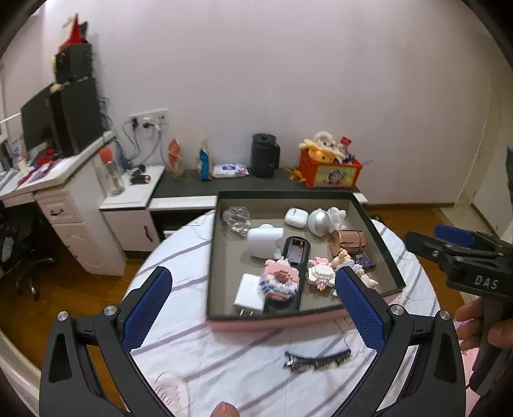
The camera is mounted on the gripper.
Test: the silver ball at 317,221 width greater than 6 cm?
no
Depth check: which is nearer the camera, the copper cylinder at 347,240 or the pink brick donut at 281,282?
The pink brick donut is nearer.
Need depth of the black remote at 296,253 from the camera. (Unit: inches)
Estimated at 12.4 in.
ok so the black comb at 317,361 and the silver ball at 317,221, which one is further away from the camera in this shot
My answer is the silver ball.
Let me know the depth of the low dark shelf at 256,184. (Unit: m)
Depth: 1.047 m.
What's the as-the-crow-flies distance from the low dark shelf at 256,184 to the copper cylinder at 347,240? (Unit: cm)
78.6 cm or so.
